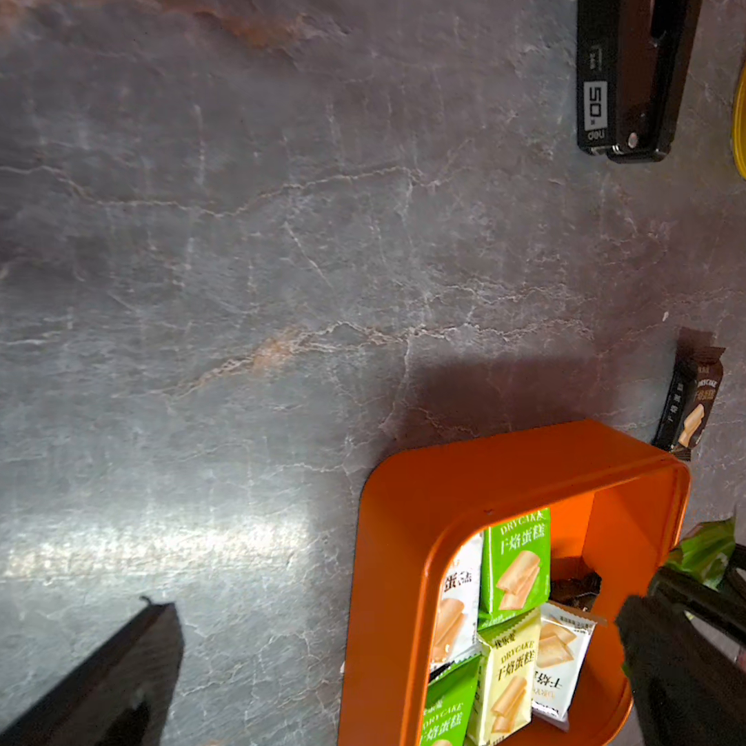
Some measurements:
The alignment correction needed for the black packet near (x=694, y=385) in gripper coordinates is 212 millimeters to the right and 79 millimeters down.
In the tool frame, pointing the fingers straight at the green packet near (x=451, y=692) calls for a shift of 25 millimeters to the right and 161 millimeters down.
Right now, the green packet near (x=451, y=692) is 181 millimeters from the gripper tips.
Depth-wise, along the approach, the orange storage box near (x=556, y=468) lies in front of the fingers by 115 millimeters.
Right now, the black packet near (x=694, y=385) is 323 millimeters from the gripper tips.
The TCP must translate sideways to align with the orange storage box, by 74 millimeters to the right.
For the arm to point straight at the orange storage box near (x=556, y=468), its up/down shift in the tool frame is 56 millimeters down.
